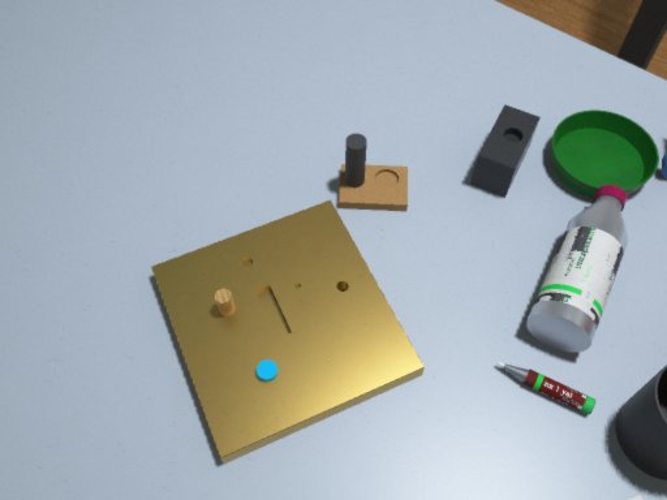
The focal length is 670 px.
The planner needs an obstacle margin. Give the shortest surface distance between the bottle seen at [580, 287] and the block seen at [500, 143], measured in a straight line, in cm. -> 7 centimetres
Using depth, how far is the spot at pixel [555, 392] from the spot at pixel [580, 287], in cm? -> 10 centimetres
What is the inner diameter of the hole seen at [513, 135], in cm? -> 2 centimetres
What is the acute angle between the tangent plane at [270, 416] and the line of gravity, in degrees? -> 90°
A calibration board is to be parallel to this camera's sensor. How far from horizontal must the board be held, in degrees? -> 32°
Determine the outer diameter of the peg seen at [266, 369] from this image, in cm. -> 2 centimetres
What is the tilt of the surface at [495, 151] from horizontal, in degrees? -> 0°
